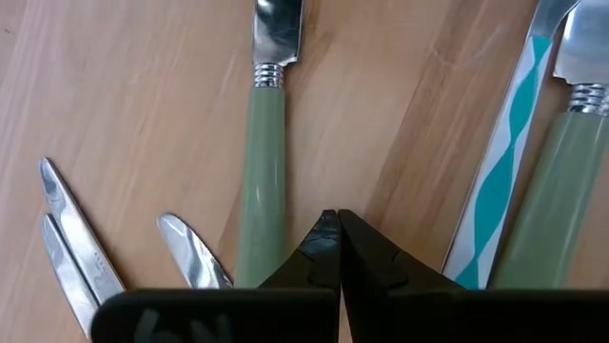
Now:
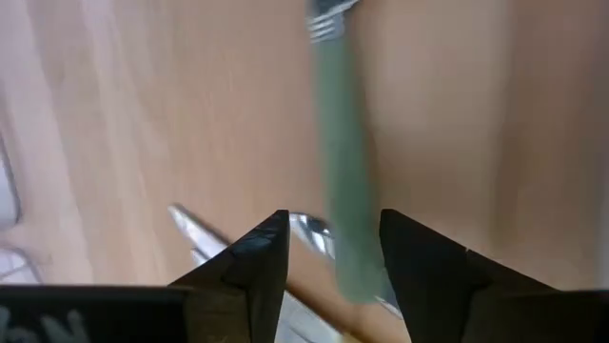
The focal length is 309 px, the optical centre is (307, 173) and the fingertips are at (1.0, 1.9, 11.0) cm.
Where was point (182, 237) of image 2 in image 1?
[40, 196]
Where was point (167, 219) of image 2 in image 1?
[32, 169]
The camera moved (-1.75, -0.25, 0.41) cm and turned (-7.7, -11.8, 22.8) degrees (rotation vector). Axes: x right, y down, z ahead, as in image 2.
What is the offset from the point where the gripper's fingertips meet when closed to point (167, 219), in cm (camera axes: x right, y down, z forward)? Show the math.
Match in image 1: (32, 169)
Lens distortion: small, but the point shifts too little to triangulate reliably
Depth ≈ 16.5 cm
Right of the camera = (x - centre x) · depth / focal length = (167 - 307) · 16.5 / 309 = -7.5 cm
Down from the camera = (y - centre y) · depth / focal length = (219 - 173) · 16.5 / 309 = 2.5 cm
Offset = (right, down, depth) - fingertips = (-7.5, 2.5, 16.5) - (1.0, 1.9, 11.0) = (-8.5, 0.6, 5.5) cm
Between the fingers? no
